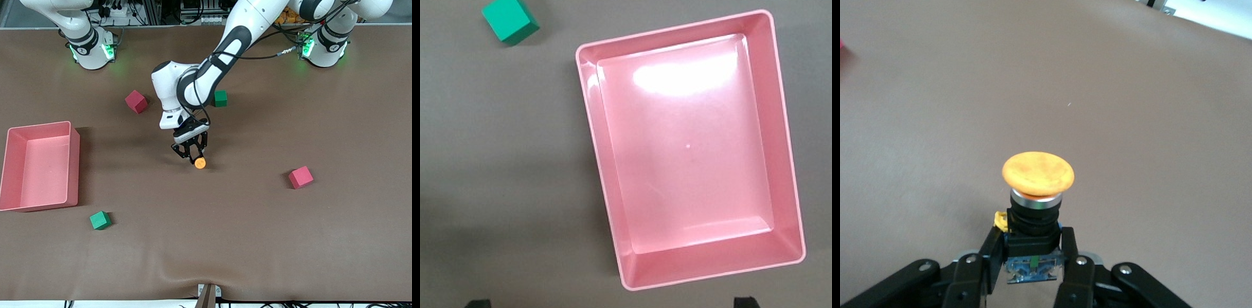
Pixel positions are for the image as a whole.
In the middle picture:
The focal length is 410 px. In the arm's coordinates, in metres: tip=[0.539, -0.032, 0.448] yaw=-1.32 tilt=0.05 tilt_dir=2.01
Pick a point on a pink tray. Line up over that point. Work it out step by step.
Pink tray: at (781, 143)
Going straight down, the gripper lands at: (647, 156)
Gap right in the picture ≈ 0.177 m
Gap up in the picture ≈ 0.026 m
Picture right, in the arm's axes = (cos(yaw), sin(yaw)) = (cos(-1.32), sin(-1.32)) = (0.248, -0.969)
Picture up, in the arm's axes = (-sin(yaw), cos(yaw)) = (0.969, 0.248)
Move = gap right · picture right + gap up · picture up = 0.177 · (0.248, -0.969) + 0.026 · (0.969, 0.248) = (0.069, -0.165) m
Goal = tip + move = (0.539, -0.032) + (0.069, -0.165) = (0.608, -0.197) m
Length of the move = √(0.069² + (-0.165)²) = 0.179 m
Already lined up (within 0.02 m)? 0.179 ≥ 0.02, so no
